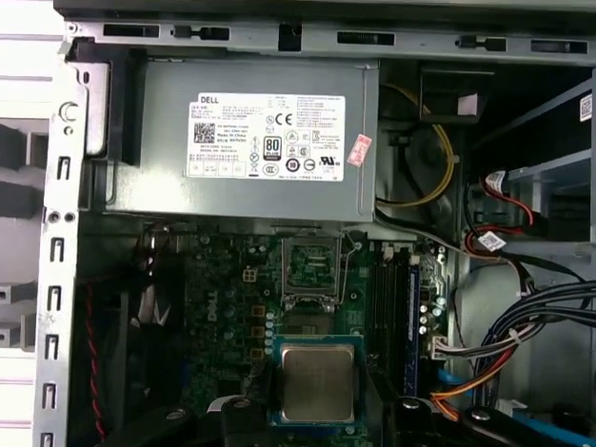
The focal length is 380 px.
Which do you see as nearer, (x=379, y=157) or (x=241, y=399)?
(x=241, y=399)

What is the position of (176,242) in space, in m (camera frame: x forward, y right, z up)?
(0.300, -0.097, -0.016)

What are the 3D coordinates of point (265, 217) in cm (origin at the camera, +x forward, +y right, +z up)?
(18.7, -1.6, 0.3)

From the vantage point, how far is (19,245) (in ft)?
1.108

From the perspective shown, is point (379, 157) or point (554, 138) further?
point (379, 157)

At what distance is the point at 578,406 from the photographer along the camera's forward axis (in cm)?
33.0

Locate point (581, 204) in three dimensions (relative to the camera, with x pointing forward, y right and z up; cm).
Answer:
(33.1, 25.1, 1.6)

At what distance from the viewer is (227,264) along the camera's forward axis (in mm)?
328

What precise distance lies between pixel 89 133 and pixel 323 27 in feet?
0.397

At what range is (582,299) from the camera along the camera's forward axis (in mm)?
252

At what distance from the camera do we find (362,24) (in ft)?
0.586

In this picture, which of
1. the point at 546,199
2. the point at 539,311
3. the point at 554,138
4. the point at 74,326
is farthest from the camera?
the point at 546,199

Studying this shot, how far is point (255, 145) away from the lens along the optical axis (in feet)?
0.615

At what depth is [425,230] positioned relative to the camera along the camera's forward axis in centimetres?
32.4

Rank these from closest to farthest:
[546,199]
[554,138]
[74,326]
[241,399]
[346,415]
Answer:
1. [241,399]
2. [346,415]
3. [74,326]
4. [554,138]
5. [546,199]

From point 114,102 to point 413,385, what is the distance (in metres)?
0.283

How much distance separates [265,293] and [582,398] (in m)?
0.298

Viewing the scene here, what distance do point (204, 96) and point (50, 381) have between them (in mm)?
152

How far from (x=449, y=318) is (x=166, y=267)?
246 mm

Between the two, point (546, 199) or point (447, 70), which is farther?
point (546, 199)

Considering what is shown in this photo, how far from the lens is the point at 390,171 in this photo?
34.0 centimetres

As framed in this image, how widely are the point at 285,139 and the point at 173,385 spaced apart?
19.3cm

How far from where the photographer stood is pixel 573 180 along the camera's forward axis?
0.250 m
